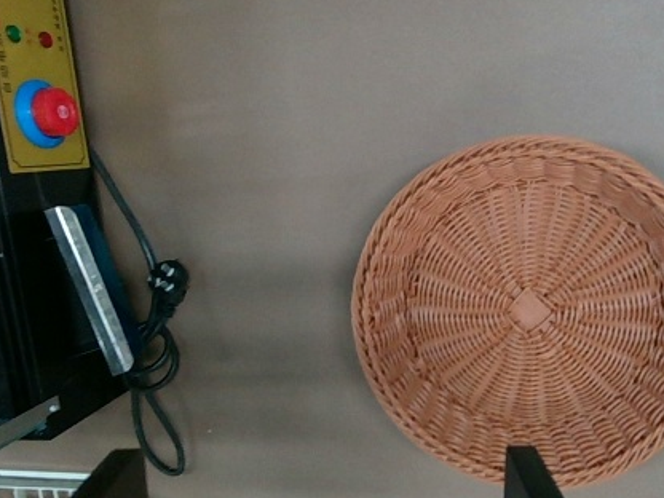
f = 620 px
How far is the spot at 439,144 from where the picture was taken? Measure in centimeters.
Relative to the camera, the spot at 439,144 sits at a depth of 53.3 cm.

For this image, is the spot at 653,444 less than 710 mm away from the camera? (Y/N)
Y.

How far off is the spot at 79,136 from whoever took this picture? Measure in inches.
From the lens, the spot at 79,136 is about 23.8 in away.

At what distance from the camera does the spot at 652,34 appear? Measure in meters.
The distance between the lens and the spot at 652,34 is 0.466 m.

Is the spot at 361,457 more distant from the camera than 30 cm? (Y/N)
Y.

